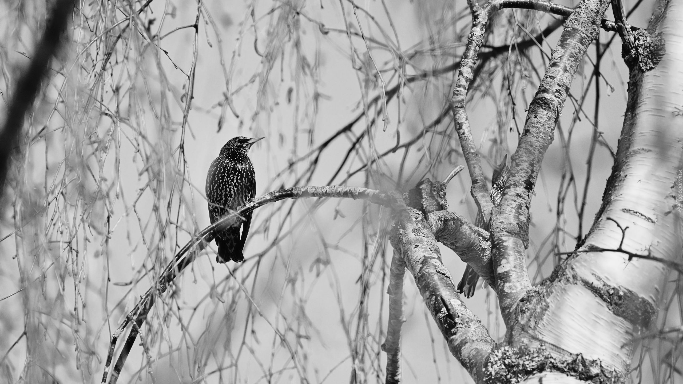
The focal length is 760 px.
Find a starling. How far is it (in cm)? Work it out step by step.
Pixel: (479, 223)
Endpoints: (466, 295), (505, 156)
Apparent size = sqrt((505 - 466)**2 + (295 - 156)**2) = 144 px
Physical size ~ 17.0 cm
Depth = focal length * physical size / apparent size = 760 * 17.0 / 144 = 89.7 cm
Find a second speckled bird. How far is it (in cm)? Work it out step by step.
Pixel: (231, 195)
Endpoints: (226, 262), (234, 137)
Apparent size = sqrt((234 - 226)**2 + (262 - 137)**2) = 125 px
Physical size ~ 21.7 cm
Depth = focal length * physical size / apparent size = 760 * 21.7 / 125 = 131.9 cm
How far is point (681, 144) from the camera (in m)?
0.533
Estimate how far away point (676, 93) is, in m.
0.558
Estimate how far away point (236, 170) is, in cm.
133.3
